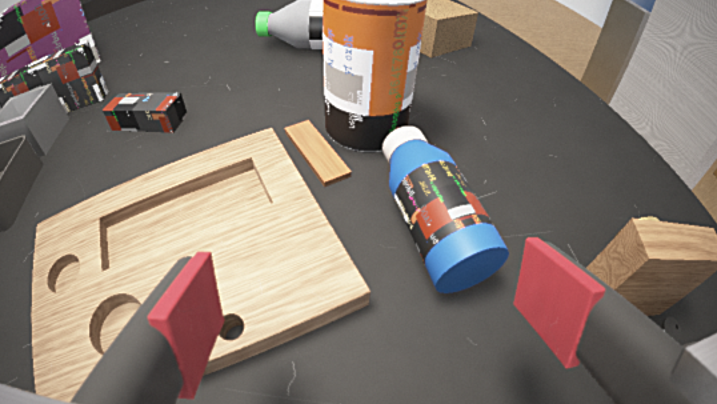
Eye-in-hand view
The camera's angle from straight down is 41 degrees.
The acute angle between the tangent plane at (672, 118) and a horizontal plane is 90 degrees.
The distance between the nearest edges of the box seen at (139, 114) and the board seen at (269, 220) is 6.2 cm.
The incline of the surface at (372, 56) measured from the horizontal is 90 degrees.
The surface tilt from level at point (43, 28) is 90 degrees.
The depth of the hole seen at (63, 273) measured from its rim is 1.0 cm.
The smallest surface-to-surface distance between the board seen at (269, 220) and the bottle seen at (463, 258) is 3.3 cm.
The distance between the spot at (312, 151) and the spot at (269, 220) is 7.7 cm.
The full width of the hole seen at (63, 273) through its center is 2.9 cm.
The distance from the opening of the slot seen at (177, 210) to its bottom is 1.2 cm.
